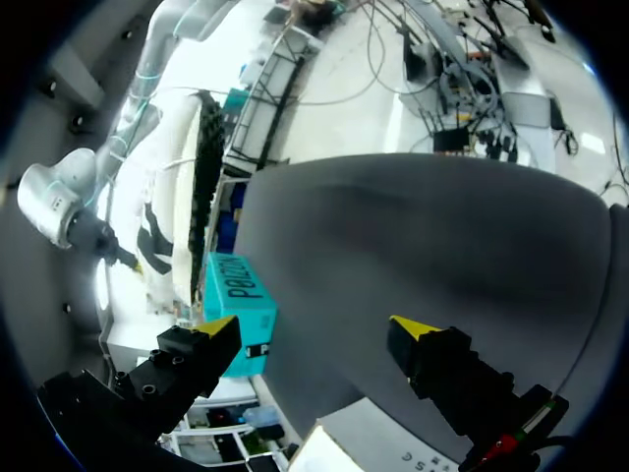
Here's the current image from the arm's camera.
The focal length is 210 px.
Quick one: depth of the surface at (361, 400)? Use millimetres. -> Depth: 258 millimetres.
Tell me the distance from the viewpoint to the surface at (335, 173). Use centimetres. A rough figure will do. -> Approximately 43 centimetres.
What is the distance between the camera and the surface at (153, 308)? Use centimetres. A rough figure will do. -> Around 264 centimetres.
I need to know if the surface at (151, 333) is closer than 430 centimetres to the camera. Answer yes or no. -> yes
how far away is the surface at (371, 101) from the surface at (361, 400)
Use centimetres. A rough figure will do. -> The distance is about 189 centimetres.
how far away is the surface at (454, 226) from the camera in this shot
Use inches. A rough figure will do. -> The depth is 8 inches.
